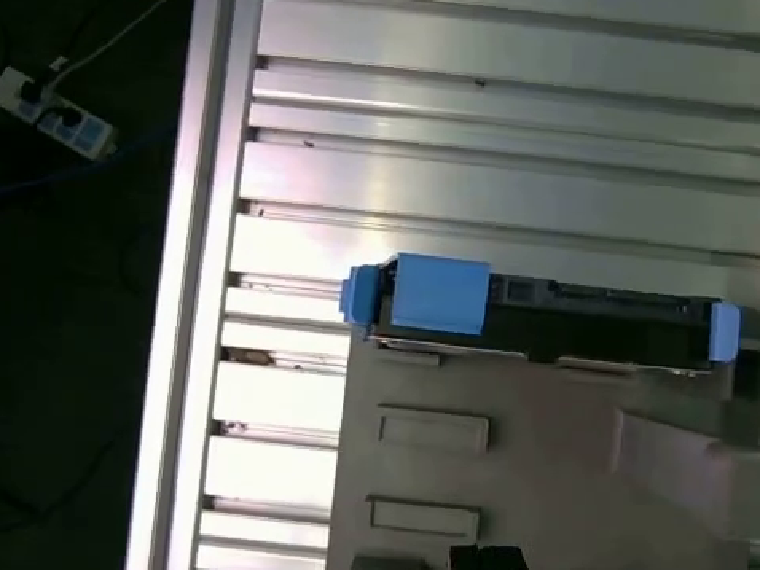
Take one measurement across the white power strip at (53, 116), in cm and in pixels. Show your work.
Real size ≈ 6.8 cm
Edges: (45, 132), (64, 99)
Size in the image = √((64 − 45)² + (132 − 99)²) = 38 px
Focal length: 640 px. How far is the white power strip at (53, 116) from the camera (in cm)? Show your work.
Distance = focal length × real size ÷ size in the image = 640 × 6.8 ÷ 38 = 114.5 cm
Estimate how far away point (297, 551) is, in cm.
33.1
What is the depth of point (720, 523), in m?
0.189
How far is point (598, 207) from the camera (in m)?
0.335
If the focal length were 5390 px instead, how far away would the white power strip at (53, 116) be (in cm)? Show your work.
Distance = focal length × real size ÷ size in the image = 5390 × 6.8 ÷ 38 = 964.5 cm
